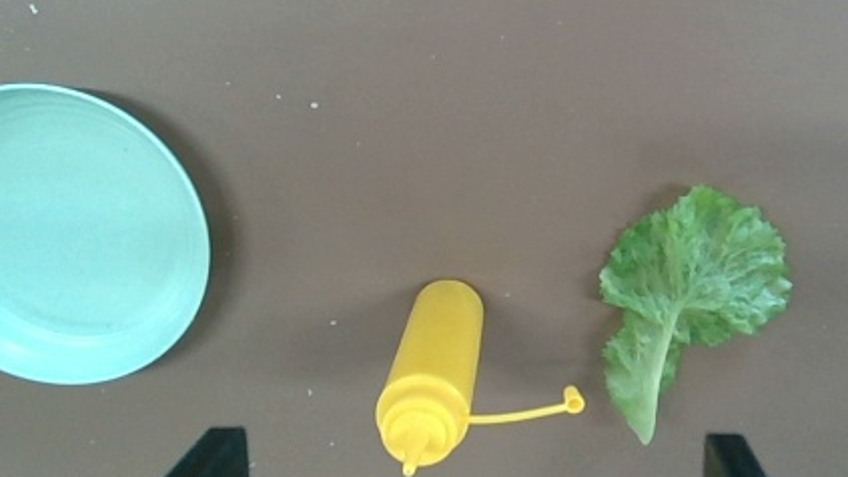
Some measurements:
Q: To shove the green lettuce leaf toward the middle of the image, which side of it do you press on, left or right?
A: right
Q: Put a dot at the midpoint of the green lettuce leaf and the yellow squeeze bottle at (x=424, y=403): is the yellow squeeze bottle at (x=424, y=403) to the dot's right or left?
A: left
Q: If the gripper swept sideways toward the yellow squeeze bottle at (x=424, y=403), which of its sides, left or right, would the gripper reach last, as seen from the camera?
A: left
